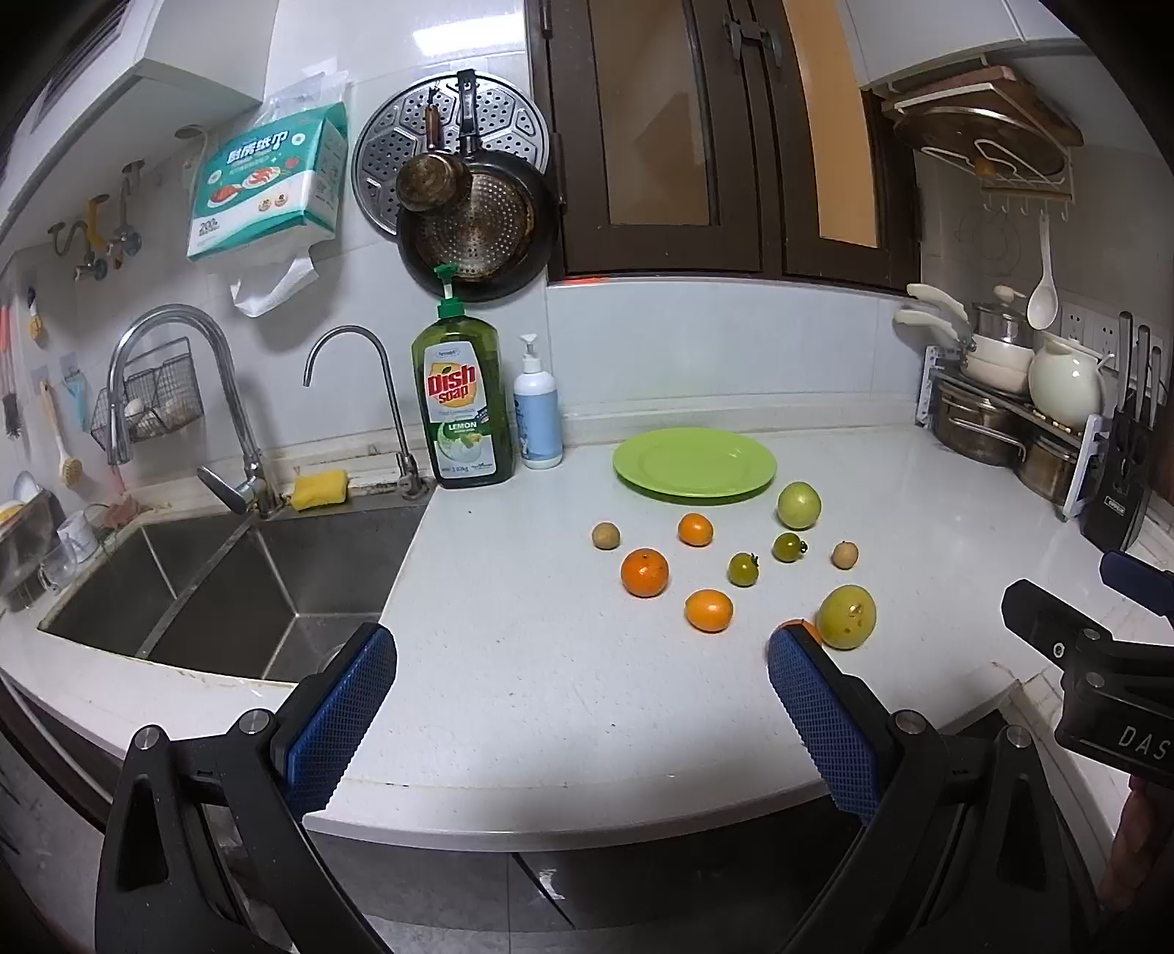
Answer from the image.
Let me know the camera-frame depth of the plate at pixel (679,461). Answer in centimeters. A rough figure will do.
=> About 61 centimeters from the camera.
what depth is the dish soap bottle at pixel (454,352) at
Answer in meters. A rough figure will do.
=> Around 0.51 meters.
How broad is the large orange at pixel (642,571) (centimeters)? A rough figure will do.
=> Looks like 4 centimeters.
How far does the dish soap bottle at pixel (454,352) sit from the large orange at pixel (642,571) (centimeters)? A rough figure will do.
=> Straight line: 34 centimeters.
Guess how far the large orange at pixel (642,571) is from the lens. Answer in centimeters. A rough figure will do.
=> Roughly 37 centimeters from the viewpoint.
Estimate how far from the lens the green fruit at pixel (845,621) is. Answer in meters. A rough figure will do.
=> Approximately 0.28 meters.
